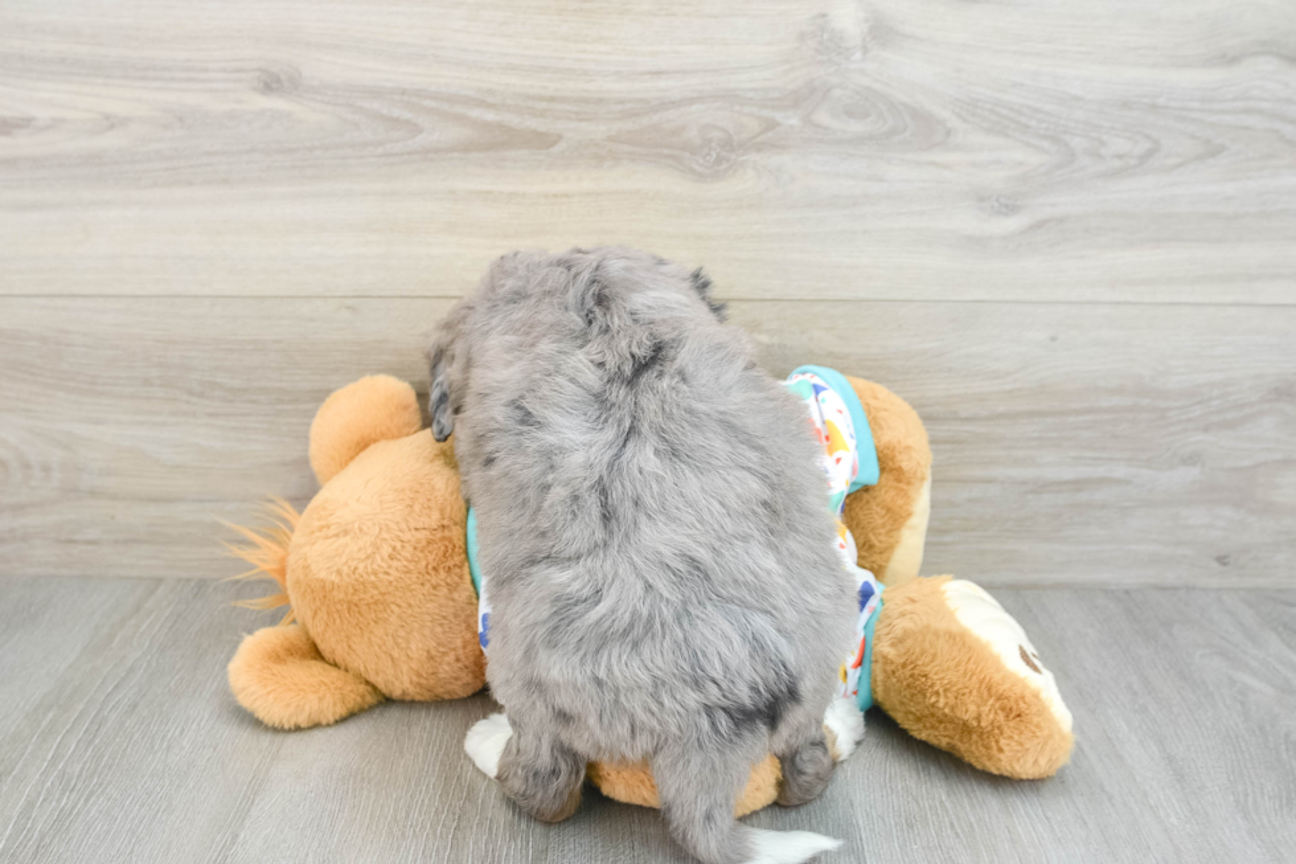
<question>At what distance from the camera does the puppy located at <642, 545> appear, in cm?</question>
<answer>about 45.1 cm</answer>
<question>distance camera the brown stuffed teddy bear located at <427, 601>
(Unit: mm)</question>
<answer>about 564 mm</answer>
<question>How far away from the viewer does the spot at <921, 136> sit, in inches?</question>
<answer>about 23.4 in</answer>
